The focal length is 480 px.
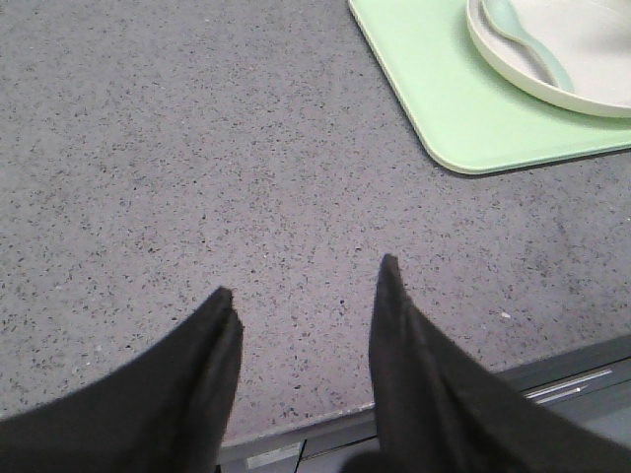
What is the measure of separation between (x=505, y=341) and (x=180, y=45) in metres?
0.36

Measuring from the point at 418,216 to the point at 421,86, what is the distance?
141 mm

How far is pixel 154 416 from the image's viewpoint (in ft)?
0.22

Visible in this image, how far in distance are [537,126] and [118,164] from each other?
13.15 inches

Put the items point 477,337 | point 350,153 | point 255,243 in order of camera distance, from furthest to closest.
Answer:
point 350,153
point 255,243
point 477,337

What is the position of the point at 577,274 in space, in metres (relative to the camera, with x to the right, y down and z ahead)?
(0.175, 0.040, 0.326)

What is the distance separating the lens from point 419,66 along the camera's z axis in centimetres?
44.0

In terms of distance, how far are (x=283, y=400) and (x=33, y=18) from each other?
410mm

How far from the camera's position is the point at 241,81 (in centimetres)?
41.4

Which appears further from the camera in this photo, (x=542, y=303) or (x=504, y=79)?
(x=504, y=79)

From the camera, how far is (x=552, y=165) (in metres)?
0.38

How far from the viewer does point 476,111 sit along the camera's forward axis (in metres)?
0.41

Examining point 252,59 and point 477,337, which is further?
point 252,59

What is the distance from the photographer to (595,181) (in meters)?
0.38

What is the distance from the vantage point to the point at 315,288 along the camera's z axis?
0.30 metres

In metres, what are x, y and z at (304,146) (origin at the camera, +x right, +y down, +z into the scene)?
(-0.009, -0.053, 0.376)

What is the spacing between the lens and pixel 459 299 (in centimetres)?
30.9

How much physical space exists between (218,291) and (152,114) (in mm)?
307

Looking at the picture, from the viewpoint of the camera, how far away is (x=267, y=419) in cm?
25.8

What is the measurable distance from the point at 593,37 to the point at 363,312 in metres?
0.39

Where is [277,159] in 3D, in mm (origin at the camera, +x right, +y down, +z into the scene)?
(-29, -42, 366)

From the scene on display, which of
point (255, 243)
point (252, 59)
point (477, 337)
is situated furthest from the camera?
point (252, 59)

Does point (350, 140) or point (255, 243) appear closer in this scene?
point (255, 243)
